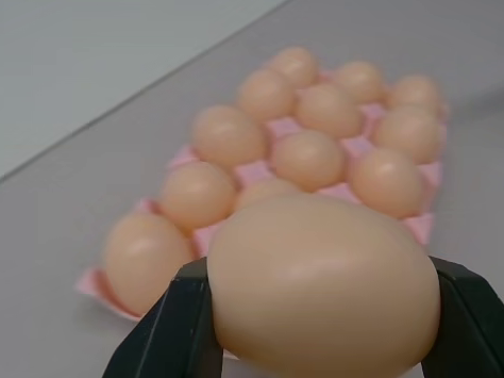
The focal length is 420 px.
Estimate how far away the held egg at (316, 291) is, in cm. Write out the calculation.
Actual size ~ 4.3 cm
Endpoints: (212, 291), (439, 291)
Size in pixels = 439 - 212 = 227 px
Distance = focal length * actual size / size in pixels = 420 * 4.3 / 227 = 8.0 cm
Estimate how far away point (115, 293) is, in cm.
17.3
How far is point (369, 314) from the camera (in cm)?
7.4
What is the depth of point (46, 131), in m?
0.27
